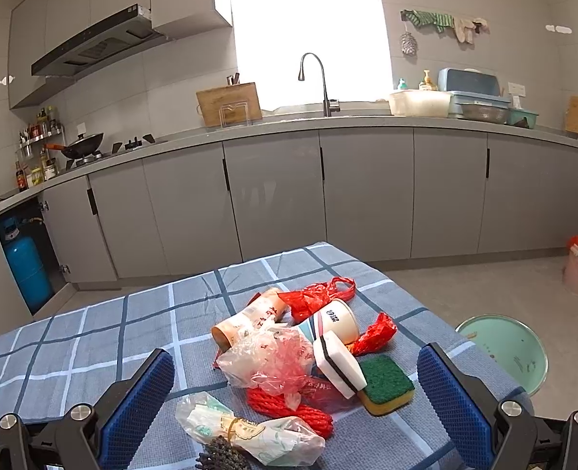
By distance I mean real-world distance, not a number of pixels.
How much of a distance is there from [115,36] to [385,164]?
1.723 m

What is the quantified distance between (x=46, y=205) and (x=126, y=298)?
4.921 feet

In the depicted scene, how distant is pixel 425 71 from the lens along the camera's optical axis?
1.408 meters

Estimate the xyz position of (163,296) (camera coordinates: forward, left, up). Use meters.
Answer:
(0.556, 0.252, -0.120)

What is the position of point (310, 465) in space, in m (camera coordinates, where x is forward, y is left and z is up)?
(0.207, -0.018, -0.202)

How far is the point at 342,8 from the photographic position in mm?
1441

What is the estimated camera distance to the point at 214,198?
54.23 inches

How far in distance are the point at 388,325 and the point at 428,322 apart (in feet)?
0.326

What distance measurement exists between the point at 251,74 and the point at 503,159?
1487mm

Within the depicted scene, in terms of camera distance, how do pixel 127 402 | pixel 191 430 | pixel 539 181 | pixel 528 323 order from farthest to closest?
1. pixel 539 181
2. pixel 528 323
3. pixel 191 430
4. pixel 127 402

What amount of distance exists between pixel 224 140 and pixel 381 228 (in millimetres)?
833

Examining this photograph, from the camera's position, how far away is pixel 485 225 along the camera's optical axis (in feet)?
4.346

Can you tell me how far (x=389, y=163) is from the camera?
126.1 centimetres

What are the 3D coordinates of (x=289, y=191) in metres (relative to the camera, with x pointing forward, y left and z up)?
(1.347, -0.003, 0.196)

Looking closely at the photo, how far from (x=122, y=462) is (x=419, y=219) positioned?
1.467 meters

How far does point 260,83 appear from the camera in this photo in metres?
1.664

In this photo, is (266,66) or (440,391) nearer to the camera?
(440,391)

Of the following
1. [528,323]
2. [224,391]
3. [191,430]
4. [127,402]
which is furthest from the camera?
[528,323]

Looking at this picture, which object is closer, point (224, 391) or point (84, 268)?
point (224, 391)

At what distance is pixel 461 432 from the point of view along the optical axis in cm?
6.4

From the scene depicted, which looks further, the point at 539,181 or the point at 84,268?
the point at 84,268

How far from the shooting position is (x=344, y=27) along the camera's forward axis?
4.894 feet

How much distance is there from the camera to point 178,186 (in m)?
1.363
